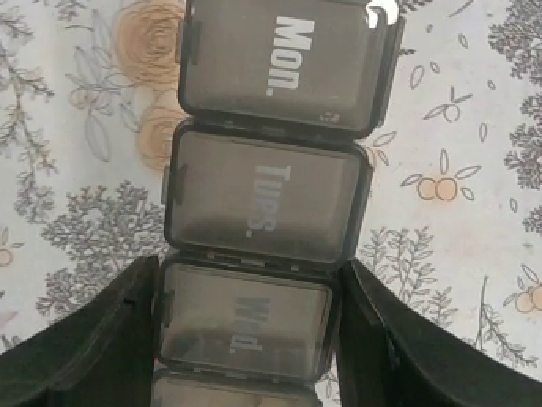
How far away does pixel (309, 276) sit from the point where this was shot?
12.7 cm.

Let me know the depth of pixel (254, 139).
11.7 cm.

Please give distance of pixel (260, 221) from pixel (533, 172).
17.5 cm.

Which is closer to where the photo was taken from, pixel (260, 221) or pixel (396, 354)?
Pixel (396, 354).

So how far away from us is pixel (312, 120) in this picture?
11.6 cm.

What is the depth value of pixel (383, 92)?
11.5 cm.

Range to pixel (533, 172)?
25.7 cm.

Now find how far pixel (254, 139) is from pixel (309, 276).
3.1 cm.

